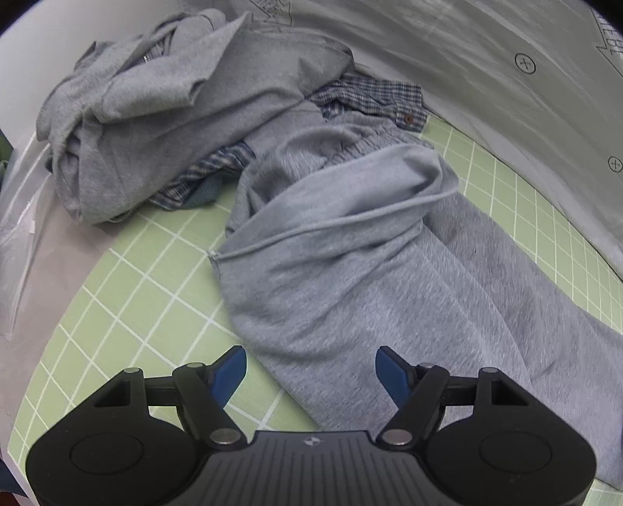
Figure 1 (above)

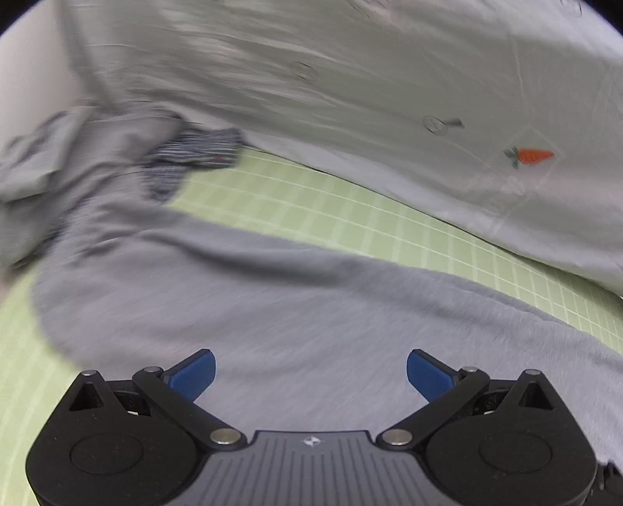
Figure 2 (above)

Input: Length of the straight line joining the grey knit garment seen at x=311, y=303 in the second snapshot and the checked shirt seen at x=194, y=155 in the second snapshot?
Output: 0.297 m
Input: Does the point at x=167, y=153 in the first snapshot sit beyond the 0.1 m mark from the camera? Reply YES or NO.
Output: YES
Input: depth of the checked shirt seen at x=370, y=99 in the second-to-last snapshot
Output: 0.305 m
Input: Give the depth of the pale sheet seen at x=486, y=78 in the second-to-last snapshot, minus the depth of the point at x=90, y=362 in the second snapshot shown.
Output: 0.049 m
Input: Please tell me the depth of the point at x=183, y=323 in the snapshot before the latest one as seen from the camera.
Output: 0.215 m
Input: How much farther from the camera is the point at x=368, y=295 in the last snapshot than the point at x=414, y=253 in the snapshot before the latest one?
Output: 0.074 m
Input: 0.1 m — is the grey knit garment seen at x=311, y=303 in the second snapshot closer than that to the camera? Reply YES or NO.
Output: NO
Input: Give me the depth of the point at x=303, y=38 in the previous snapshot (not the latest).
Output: 0.270 m
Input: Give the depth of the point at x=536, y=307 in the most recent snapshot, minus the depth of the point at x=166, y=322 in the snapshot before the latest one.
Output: 0.112 m
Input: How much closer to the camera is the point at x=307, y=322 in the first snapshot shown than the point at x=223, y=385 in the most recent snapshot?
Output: 0.041 m
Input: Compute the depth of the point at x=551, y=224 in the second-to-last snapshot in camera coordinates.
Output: 0.296 m
